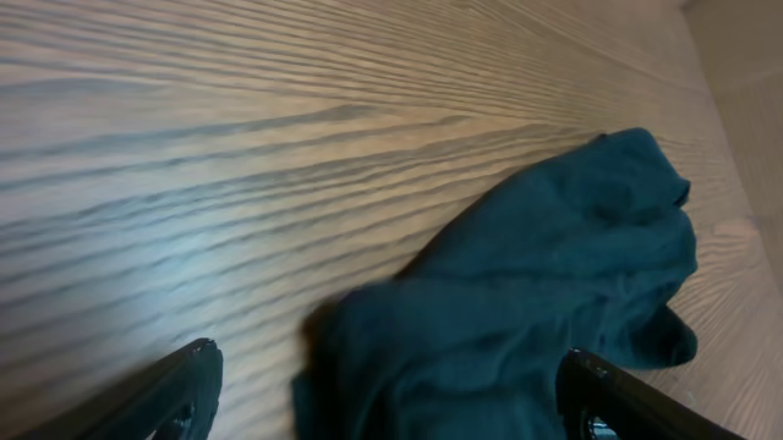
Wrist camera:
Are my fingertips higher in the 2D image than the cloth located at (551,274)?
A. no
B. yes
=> A
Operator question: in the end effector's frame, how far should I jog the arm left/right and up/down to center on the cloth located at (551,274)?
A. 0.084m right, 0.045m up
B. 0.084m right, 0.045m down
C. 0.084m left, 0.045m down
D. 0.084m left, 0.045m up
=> B
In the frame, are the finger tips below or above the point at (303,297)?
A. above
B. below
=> B
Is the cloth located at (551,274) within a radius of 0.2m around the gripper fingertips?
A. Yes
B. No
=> A
